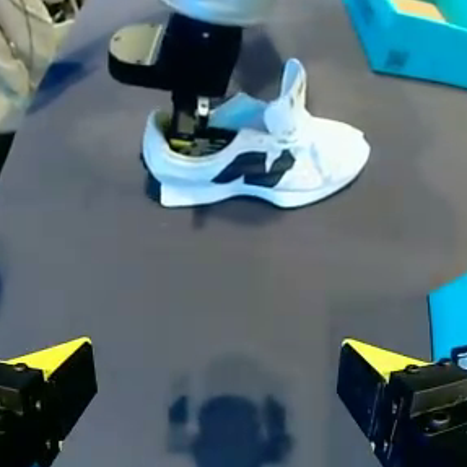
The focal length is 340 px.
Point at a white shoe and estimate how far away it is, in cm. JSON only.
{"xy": [287, 158], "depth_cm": 39.2}
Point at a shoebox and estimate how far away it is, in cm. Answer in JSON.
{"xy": [425, 25], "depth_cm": 42.6}
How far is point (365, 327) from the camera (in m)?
0.369
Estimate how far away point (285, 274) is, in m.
0.403
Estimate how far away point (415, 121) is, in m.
0.495
